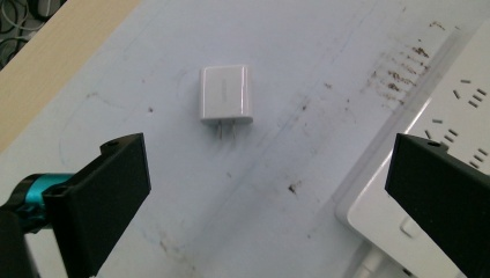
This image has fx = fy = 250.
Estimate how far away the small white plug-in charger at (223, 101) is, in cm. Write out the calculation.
Physical size ≈ 4.3 cm
Endpoints: (200, 103), (249, 99)
Size in the image = √((249 − 200)² + (103 − 99)²) = 49 px
Depth = focal length × physical size ÷ size in the image = 250 × 4.3 ÷ 49 = 21.9 cm
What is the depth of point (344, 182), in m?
0.223
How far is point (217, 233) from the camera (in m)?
0.223
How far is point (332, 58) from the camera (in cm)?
24.4
